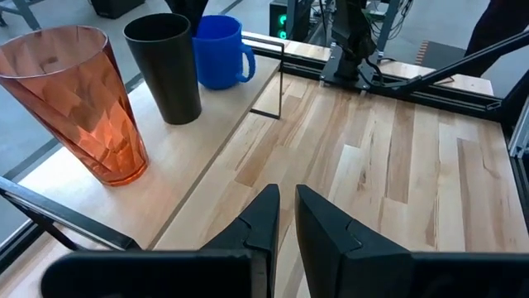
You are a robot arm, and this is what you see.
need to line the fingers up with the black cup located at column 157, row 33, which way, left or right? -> left
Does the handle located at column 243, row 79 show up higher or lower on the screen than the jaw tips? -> higher
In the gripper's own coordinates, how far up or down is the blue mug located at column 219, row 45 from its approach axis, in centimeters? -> 6.7 centimeters up
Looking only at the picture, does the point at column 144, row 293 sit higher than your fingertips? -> nope
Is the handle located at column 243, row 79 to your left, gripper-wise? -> yep
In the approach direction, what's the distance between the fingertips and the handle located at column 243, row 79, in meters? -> about 0.375 meters
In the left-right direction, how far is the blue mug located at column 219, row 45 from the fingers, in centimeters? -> 8.1 centimeters to the left
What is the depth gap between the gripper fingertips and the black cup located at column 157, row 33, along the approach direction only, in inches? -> about 10.7 inches
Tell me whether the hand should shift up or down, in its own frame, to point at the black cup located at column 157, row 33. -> up
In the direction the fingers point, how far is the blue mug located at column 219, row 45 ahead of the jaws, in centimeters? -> about 32.8 centimeters
